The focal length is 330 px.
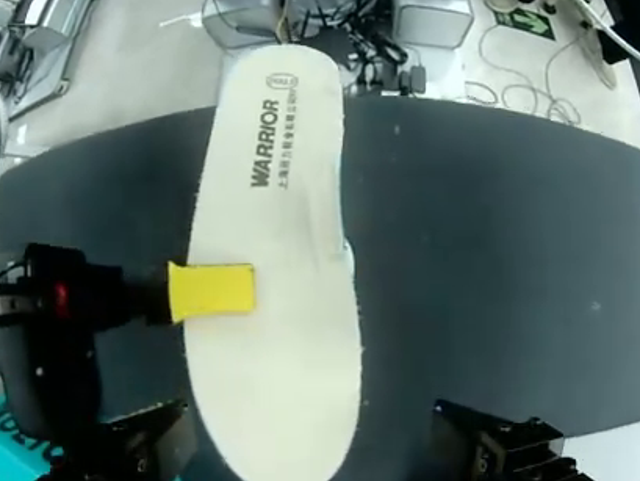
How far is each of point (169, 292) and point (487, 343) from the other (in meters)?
0.304

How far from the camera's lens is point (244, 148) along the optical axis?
15.9cm

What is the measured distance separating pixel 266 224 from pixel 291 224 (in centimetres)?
1.2

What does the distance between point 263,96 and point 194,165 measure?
0.200 metres

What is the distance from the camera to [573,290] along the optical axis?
28.6cm

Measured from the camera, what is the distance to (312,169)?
15.7 centimetres

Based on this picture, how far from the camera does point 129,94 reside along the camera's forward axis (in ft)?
3.829

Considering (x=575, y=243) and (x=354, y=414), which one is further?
(x=575, y=243)

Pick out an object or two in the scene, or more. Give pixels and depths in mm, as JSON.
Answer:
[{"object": "insole", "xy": [276, 285], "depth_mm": 149}]

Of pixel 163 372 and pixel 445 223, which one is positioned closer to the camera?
pixel 445 223

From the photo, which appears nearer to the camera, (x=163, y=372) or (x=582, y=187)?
(x=582, y=187)

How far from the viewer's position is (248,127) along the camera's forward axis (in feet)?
0.528

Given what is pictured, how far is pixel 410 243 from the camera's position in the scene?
309 millimetres

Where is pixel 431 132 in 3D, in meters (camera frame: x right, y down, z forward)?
(0.110, -0.110, 0.306)

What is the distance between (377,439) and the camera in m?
0.313

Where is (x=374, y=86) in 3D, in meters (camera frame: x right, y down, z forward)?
(0.164, -0.465, 0.913)

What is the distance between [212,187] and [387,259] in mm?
200

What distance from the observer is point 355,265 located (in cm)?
31.6
